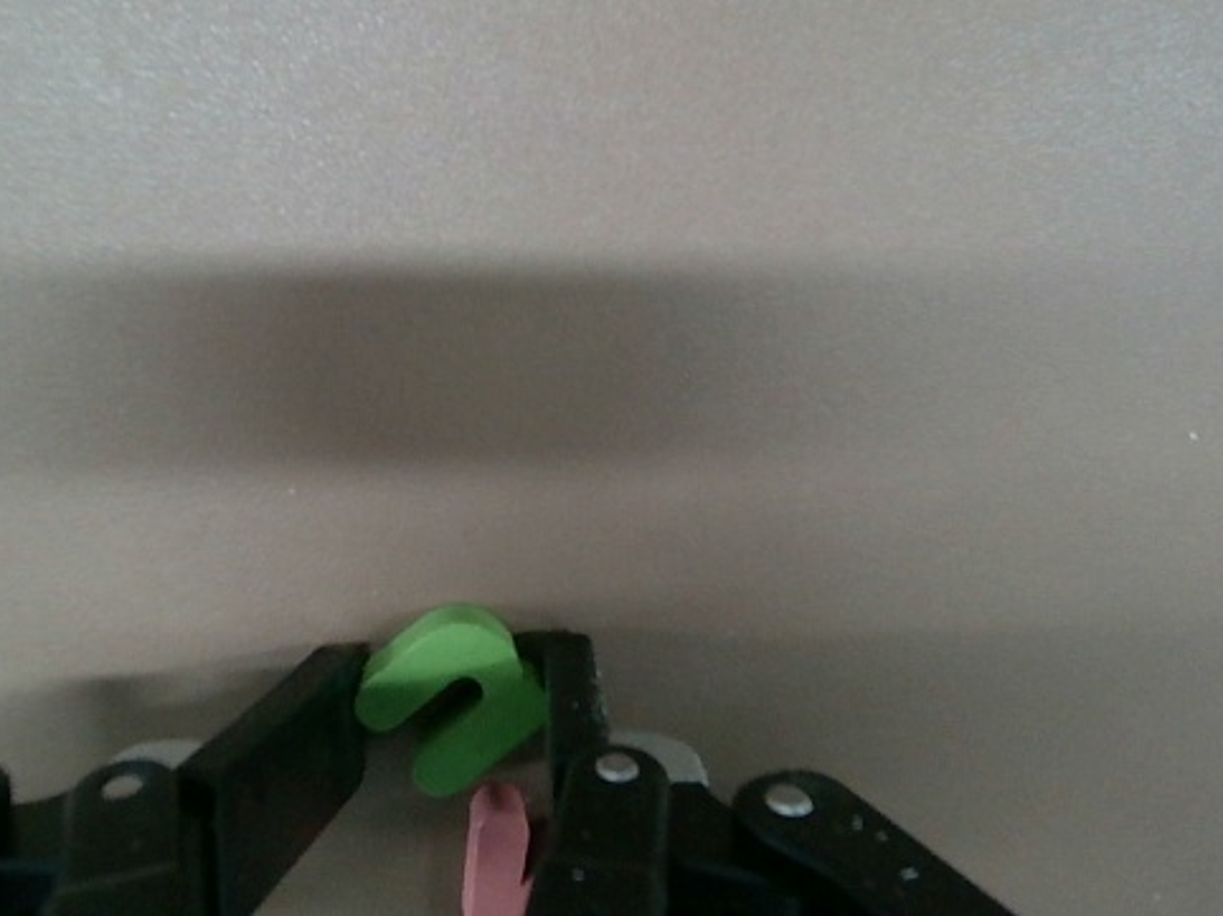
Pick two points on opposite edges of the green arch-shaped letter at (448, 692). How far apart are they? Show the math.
Physical size ≈ 2.4 cm
Endpoints: (400, 635), (501, 756)
Apparent size = √((501 - 400)² + (756 - 635)²) = 158 px
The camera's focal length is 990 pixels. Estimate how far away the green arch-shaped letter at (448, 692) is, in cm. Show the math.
Distance = focal length × physical size / apparent size = 990 × 2.4 / 158 = 15.0 cm
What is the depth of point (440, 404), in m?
0.15
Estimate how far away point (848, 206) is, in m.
0.15
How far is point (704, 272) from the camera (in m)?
0.15
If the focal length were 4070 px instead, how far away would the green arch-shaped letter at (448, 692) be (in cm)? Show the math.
Distance = focal length × physical size / apparent size = 4070 × 2.4 / 158 = 61.8 cm
